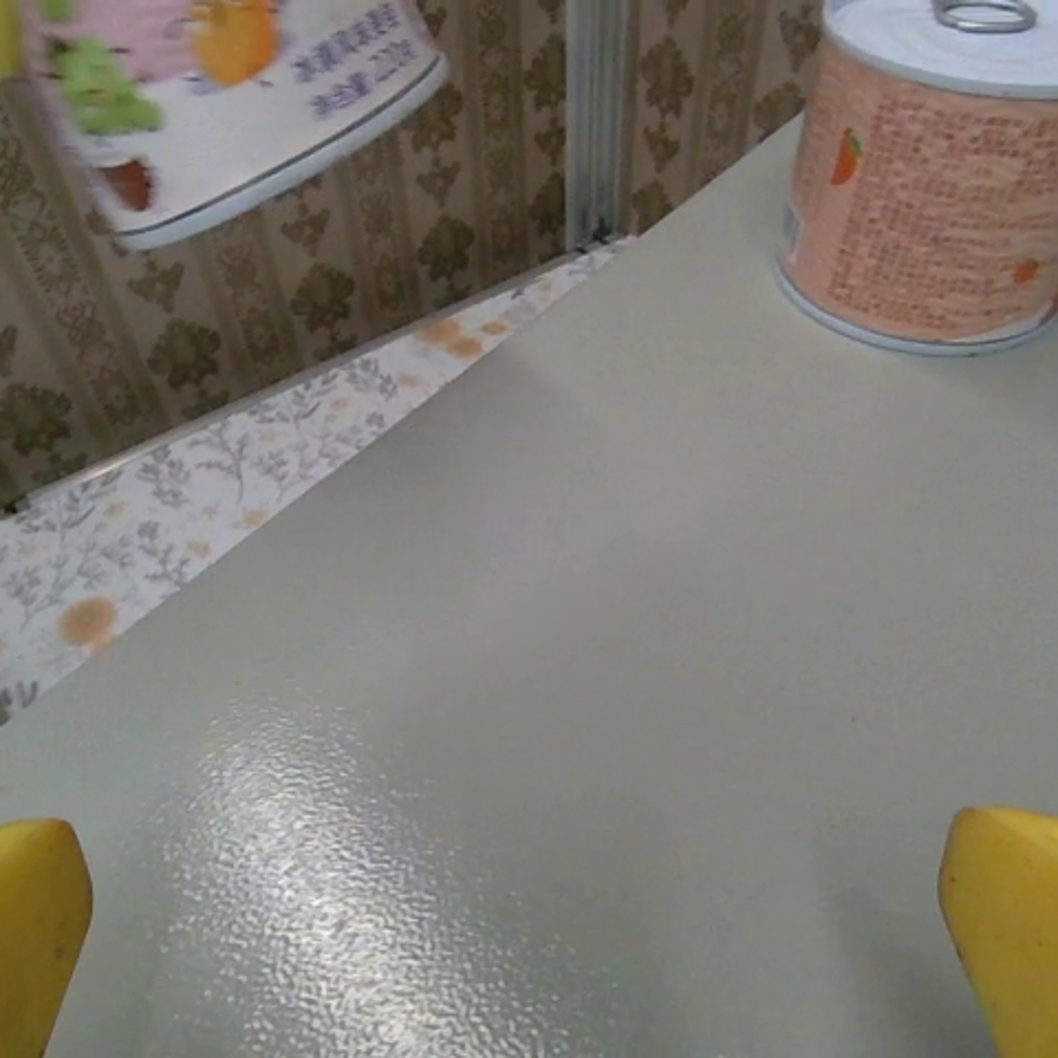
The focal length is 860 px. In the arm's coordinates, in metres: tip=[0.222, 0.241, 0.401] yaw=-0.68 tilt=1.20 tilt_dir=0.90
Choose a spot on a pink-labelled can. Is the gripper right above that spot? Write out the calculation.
Pink-labelled can: pixel (966, 159)
Going straight down, the gripper lands at: (525, 964)
Offset right in the image ≈ 0.097 m
Offset up in the image ≈ 0.136 m
Image right, in the arm's axes = (cos(yaw), sin(yaw)) = (cos(-0.68), sin(-0.68)) = (0.778, -0.629)
Image up, in the arm's axes = (-sin(yaw), cos(yaw)) = (0.629, 0.778)
Move = offset right × image right + offset up × image up = 0.097 × (0.778, -0.629) + 0.136 × (0.629, 0.778) = (0.161, 0.045) m
Goal = tip + move = (0.222, 0.241) + (0.161, 0.045) = (0.383, 0.286) m
Distance to move = √(0.161² + 0.045²) = 0.167 m
Lined up (within 0.02 m)? 0.167 ≥ 0.02, so no
